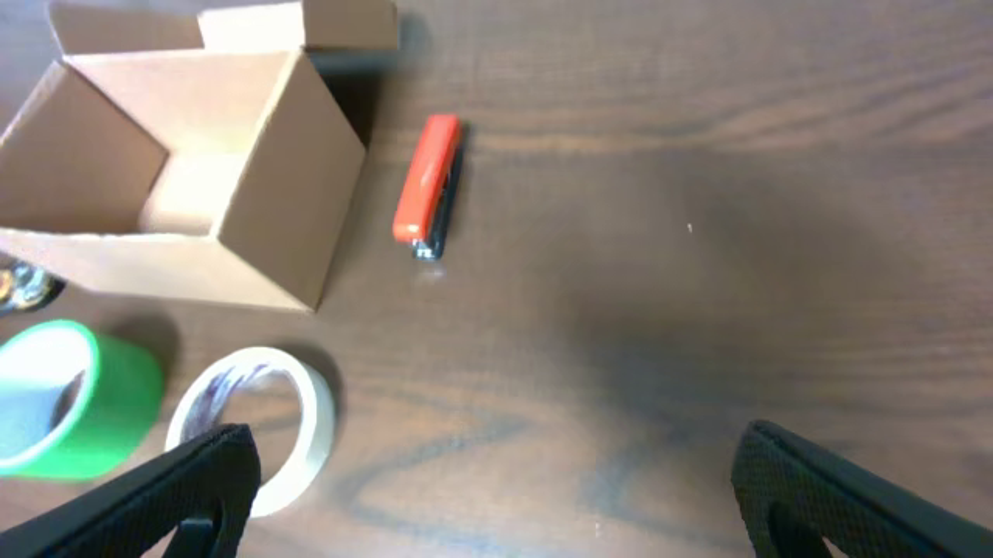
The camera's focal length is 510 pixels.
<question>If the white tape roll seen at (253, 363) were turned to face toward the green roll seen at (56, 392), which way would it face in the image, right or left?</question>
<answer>left</answer>
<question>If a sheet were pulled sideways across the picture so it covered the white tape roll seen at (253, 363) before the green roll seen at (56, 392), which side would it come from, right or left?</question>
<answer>right</answer>
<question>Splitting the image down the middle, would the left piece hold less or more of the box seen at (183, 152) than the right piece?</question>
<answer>more</answer>
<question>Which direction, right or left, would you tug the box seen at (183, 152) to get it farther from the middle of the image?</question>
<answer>left</answer>
